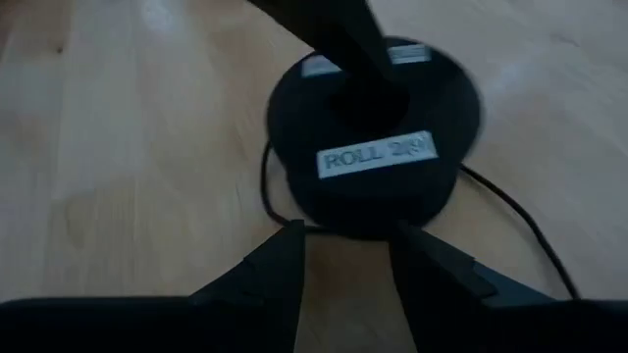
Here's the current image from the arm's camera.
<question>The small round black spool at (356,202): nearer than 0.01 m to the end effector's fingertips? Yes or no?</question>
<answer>no</answer>
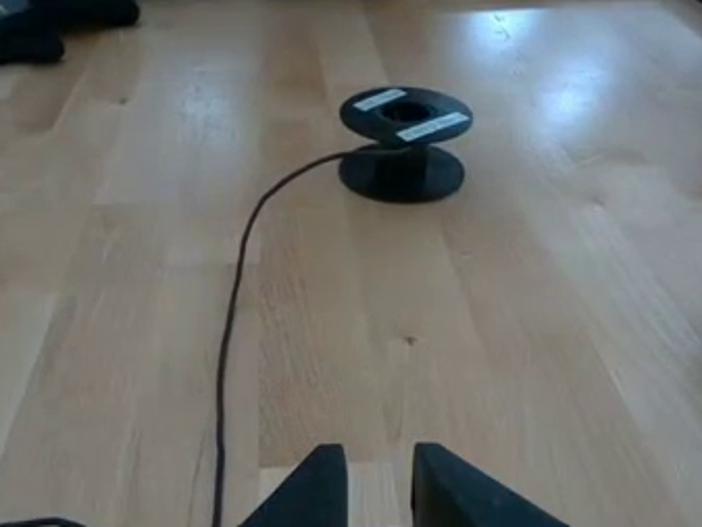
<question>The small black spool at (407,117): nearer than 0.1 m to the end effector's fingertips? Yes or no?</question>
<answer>no</answer>
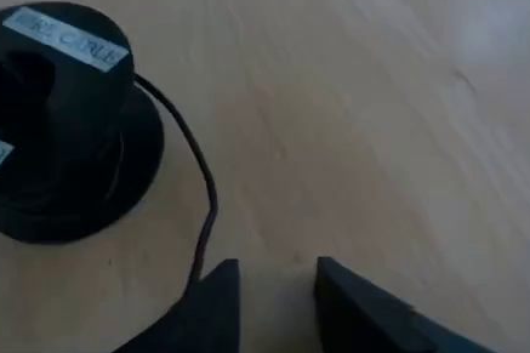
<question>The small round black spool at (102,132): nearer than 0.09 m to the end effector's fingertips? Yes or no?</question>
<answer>yes</answer>
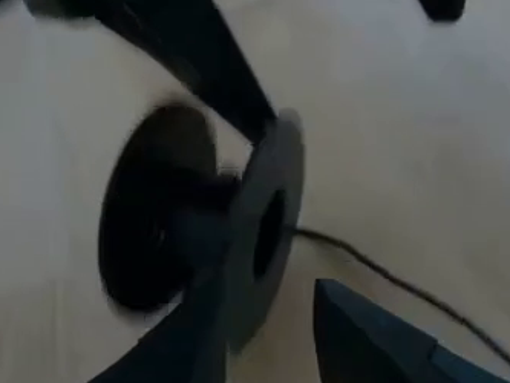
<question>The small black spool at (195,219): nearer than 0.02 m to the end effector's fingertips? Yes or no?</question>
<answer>no</answer>
